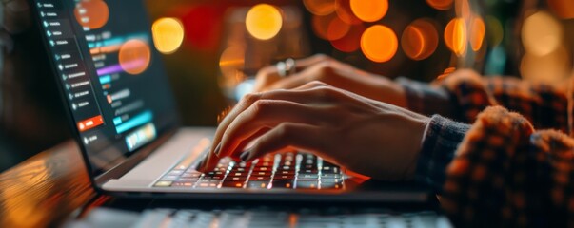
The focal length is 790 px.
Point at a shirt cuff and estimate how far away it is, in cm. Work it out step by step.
Location: (439, 150)
Edges: (426, 183), (449, 120)
Size in the image = √((449 - 426)² + (183 - 120)²) = 67 px
Physical size ≈ 5.1 cm
Distance from the camera = focal length · physical size / size in the image = 790 · 5.1 / 67 = 60.1 cm
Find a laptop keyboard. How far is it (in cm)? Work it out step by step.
Location: (259, 175)
Edges: (154, 184), (341, 171)
Size in the image = √((341 - 154)² + (184 - 171)²) = 187 px
Physical size ≈ 14.9 cm
Distance from the camera = focal length · physical size / size in the image = 790 · 14.9 / 187 = 62.9 cm
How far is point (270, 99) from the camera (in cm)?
62.7
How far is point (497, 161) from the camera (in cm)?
55.6
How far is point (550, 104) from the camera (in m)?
0.821
